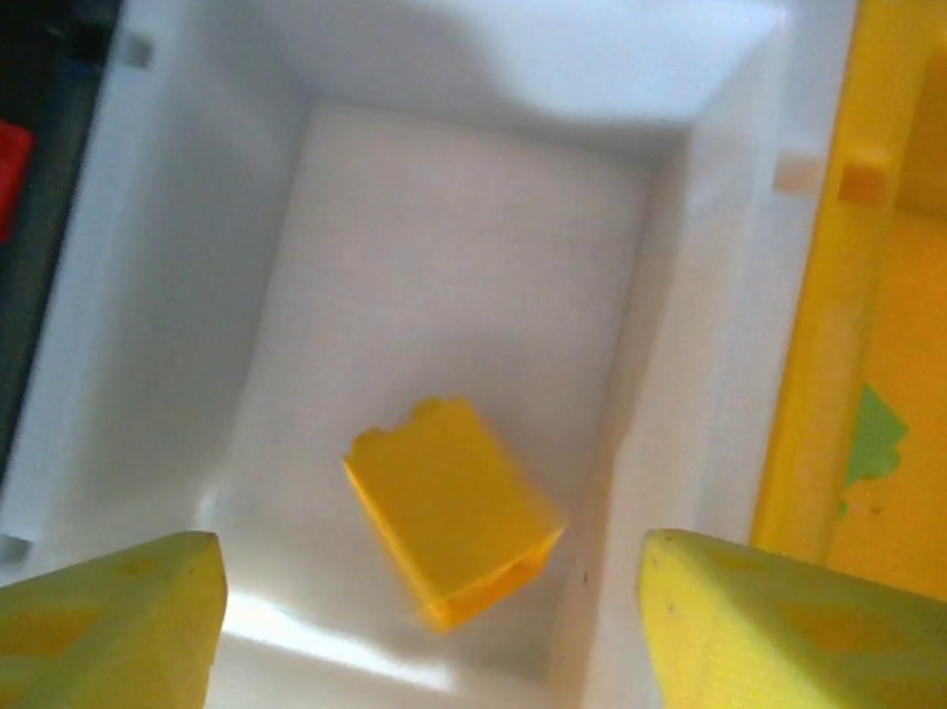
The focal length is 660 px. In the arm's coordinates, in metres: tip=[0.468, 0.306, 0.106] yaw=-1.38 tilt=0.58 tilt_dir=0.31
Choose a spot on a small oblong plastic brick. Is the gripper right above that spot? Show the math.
Small oblong plastic brick: pixel (455, 512)
Going straight down, the gripper lands at: (447, 505)
Error right in the picture ≈ 0.002 m
Error up in the picture ≈ -0.002 m
Picture right, in the arm's axes = (cos(yaw), sin(yaw)) = (cos(-1.38), sin(-1.38)) = (0.190, -0.982)
Picture up, in the arm's axes = (-sin(yaw), cos(yaw)) = (0.982, 0.190)
Move = error right * picture right + error up * picture up = 0.002 * (0.190, -0.982) + (-0.002) * (0.982, 0.190) = (-0.002, -0.002) m
Target = tip + move = (0.468, 0.306) + (-0.002, -0.002) = (0.466, 0.304) m
Distance to move = sqrt((-0.002)^2 + (-0.002)^2) = 0.003 m
Lined up (within 0.02 m)? 0.003 < 0.02, so yes
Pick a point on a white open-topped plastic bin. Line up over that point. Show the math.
White open-topped plastic bin: pixel (435, 36)
Going straight down, the gripper lands at: (447, 505)
Error right in the picture ≈ 0.000 m
Error up in the picture ≈ 0.098 m
Picture right, in the arm's axes = (cos(yaw), sin(yaw)) = (cos(-1.38), sin(-1.38)) = (0.190, -0.982)
Picture up, in the arm's axes = (-sin(yaw), cos(yaw)) = (0.982, 0.190)
Move = error right * picture right + error up * picture up = 0.000 * (0.190, -0.982) + 0.098 * (0.982, 0.190) = (0.096, 0.019) m
Target = tip + move = (0.468, 0.306) + (0.096, 0.019) = (0.564, 0.325) m
Distance to move = sqrt(0.096^2 + 0.019^2) = 0.098 m
Lined up before moving (within 0.02 m)? 0.098 >= 0.02, so no
